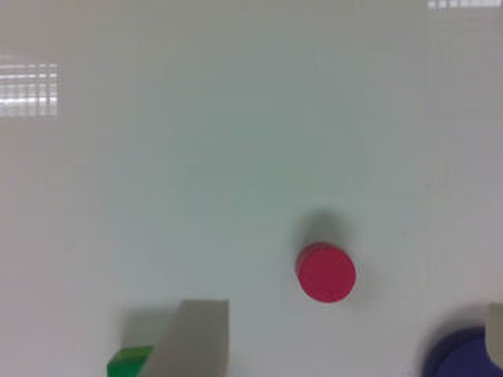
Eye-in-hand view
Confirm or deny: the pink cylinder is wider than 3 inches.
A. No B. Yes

A. No

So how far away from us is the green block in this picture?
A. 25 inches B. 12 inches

B. 12 inches

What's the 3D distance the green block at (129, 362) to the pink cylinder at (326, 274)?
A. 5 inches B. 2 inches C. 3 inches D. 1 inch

A. 5 inches

